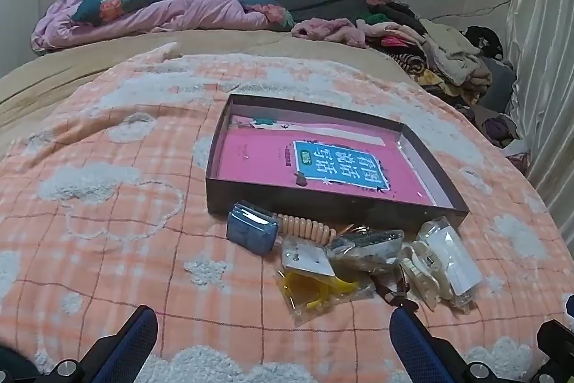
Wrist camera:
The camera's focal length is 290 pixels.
From the lens, the shallow dark box is about 27.0cm away.
Straight-line distance, the blanket @ <214, 9> to the small blue case @ <252, 228>: 147.8cm.
From the lens, the small blue case @ <252, 228> is about 23.6cm away.
The small blue case @ <252, 228> is approximately 4.4cm in width.
